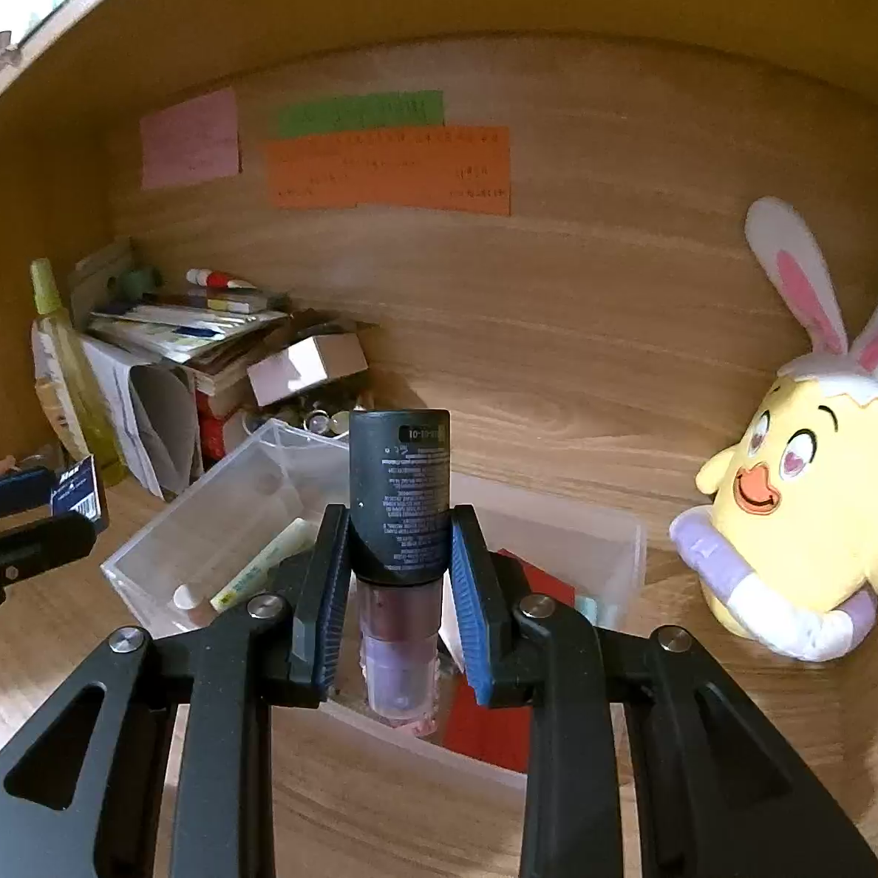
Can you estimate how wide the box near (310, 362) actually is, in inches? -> 1.4
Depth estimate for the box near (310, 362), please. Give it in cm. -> 33.5
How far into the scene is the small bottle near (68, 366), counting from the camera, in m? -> 0.315
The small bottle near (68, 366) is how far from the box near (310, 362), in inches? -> 8.5
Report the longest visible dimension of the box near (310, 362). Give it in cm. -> 9.6
